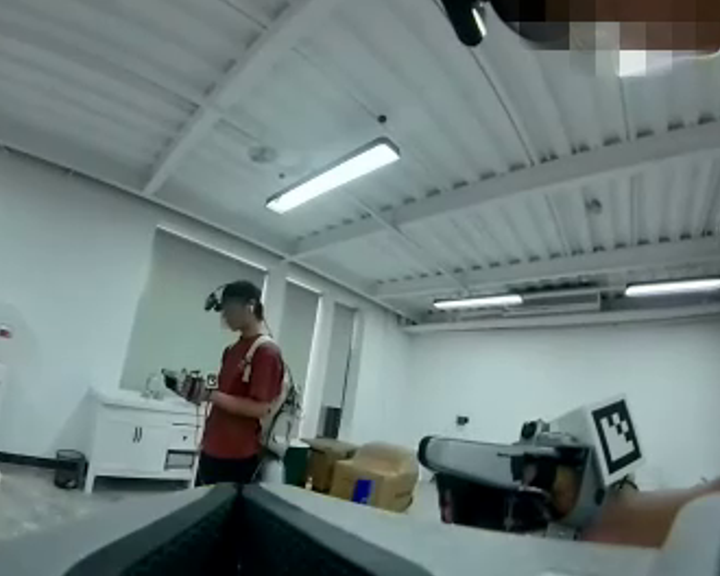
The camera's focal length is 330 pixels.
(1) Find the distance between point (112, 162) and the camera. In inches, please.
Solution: 95.1
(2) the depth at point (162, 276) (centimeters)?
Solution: 292.1
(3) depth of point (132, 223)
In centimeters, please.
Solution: 270.7
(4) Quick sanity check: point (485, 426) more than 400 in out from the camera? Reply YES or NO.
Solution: NO.
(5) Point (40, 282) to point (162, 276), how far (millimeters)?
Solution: 1213
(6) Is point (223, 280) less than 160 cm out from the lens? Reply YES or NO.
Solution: NO.
